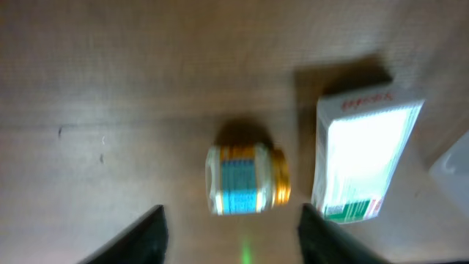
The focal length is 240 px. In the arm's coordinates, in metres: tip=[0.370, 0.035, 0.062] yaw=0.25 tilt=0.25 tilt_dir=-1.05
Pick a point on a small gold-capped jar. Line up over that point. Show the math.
Small gold-capped jar: pixel (246, 169)
Where the gripper would land: (227, 111)
Error right in the image ≈ 0.012 m
Error up in the image ≈ -0.024 m
Image right, in the arm's axes = (cos(yaw), sin(yaw)) = (cos(0.25), sin(0.25)) = (0.969, 0.247)
Image up, in the arm's axes = (-sin(yaw), cos(yaw)) = (-0.247, 0.969)
Move = error right × image right + error up × image up = 0.012 × (0.969, 0.247) + (-0.024) × (-0.247, 0.969) = (0.018, -0.020) m
Goal = tip + move = (0.370, 0.035) + (0.018, -0.020) = (0.388, 0.015) m
Distance to move = √(0.018² + (-0.020)²) = 0.027 m
Lined up to begin with (within 0.02 m)? 0.027 ≥ 0.02, so no
